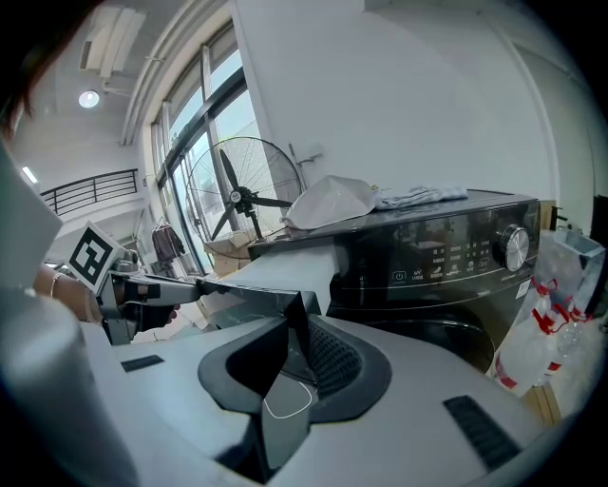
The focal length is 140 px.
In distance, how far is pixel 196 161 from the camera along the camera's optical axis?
5.605ft

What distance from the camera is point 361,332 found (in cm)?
7.3

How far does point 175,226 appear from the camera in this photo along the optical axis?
2566mm

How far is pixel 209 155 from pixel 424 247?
2314 mm

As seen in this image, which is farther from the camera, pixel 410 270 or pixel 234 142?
pixel 234 142

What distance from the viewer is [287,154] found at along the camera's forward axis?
88.2 cm

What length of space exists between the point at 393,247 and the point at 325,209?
136 mm

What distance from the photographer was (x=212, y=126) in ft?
4.393

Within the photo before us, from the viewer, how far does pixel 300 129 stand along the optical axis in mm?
799

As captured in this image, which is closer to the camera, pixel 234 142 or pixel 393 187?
pixel 393 187

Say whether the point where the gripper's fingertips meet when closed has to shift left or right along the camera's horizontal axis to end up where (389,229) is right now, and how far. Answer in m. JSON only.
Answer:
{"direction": "right", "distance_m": 0.122}

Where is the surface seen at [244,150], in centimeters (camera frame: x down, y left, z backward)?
(-64.0, 37.7, -82.7)

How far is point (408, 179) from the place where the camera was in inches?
26.21

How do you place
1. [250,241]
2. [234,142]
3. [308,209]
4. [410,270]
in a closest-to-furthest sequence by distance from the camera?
[410,270], [308,209], [234,142], [250,241]

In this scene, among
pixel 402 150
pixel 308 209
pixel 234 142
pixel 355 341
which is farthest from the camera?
pixel 234 142

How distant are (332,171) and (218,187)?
58.41 inches

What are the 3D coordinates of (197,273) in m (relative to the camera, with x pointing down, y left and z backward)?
(0.602, 2.281, -2.743)

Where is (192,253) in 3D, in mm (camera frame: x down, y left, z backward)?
(147, 2163, -2477)

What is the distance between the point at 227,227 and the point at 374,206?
6.347 ft

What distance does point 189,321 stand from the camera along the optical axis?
131.9cm

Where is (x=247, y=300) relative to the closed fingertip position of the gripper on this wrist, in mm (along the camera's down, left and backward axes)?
(-3, 43, -19)

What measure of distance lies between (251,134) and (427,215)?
1.725 metres

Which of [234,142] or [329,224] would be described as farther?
[234,142]

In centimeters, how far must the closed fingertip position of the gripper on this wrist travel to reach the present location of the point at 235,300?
6.7

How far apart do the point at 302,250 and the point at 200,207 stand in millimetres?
2363

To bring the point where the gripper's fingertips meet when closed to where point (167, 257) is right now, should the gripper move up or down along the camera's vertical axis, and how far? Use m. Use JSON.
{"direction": "down", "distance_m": 0.167}

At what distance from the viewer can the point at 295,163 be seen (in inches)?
34.61
